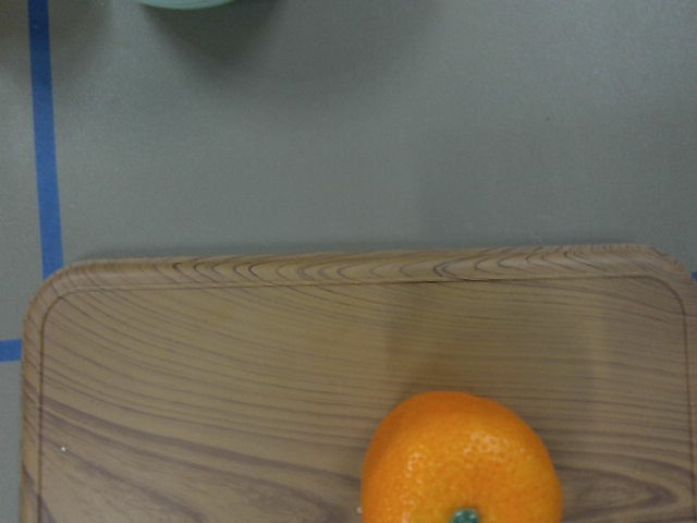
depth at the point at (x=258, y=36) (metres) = 0.245
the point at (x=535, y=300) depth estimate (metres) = 0.219
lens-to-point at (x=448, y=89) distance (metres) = 0.239
